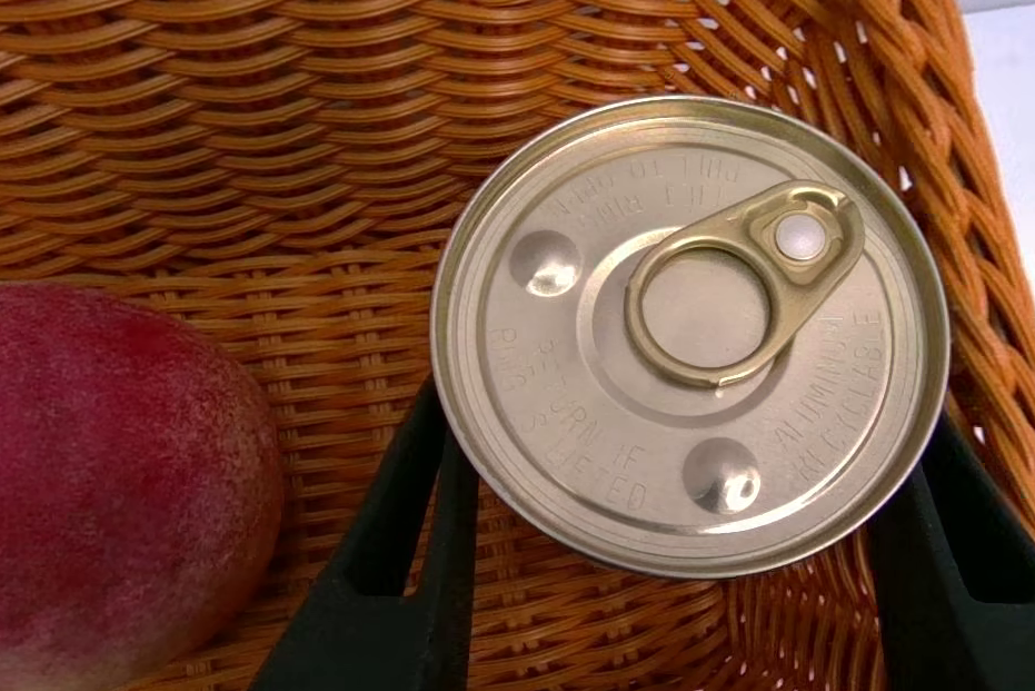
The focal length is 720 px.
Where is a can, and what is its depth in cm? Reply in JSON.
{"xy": [689, 318], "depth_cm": 9.3}
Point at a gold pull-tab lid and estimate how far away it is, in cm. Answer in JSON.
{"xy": [794, 229], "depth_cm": 9.5}
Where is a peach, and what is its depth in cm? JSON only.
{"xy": [82, 469], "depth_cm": 11.4}
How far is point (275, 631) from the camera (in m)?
0.17
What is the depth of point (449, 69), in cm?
14.4
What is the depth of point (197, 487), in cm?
12.5
